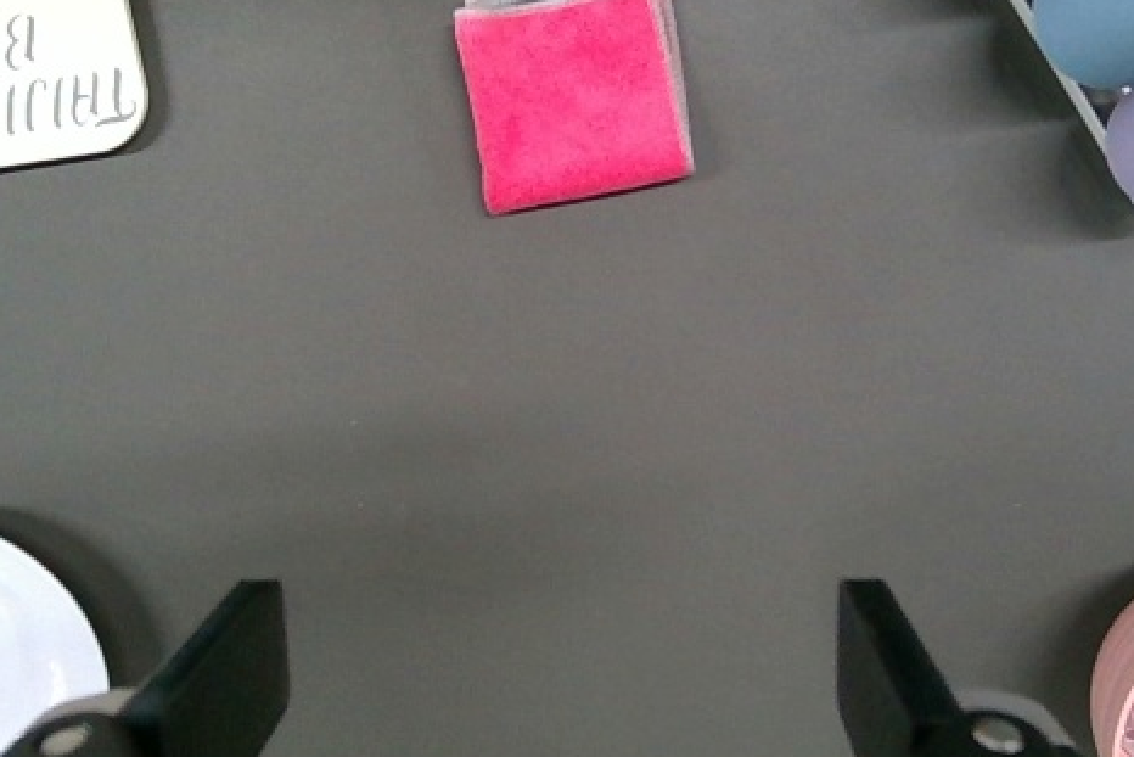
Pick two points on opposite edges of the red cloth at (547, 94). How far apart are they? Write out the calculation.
True size: about 11.6 cm
Edges: (473, 107), (677, 72)
Apparent size = sqrt((677 - 473)^2 + (107 - 72)^2) = 207 px
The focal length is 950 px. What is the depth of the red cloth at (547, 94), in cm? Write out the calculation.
Depth = focal length * true size / apparent size = 950 * 11.6 / 207 = 53.2 cm
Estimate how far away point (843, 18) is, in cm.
53.8
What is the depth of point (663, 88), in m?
0.528
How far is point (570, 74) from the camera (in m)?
0.527
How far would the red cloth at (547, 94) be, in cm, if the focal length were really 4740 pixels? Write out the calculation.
Depth = focal length * true size / apparent size = 4740 * 11.6 / 207 = 265.6 cm
